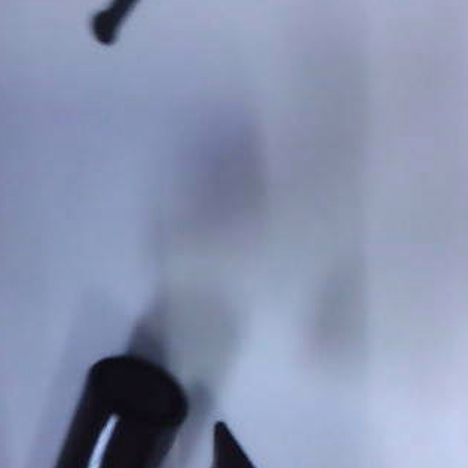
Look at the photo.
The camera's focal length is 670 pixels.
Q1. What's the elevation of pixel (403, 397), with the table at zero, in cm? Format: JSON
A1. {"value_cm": 0}

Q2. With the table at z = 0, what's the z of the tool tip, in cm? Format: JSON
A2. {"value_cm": 3}

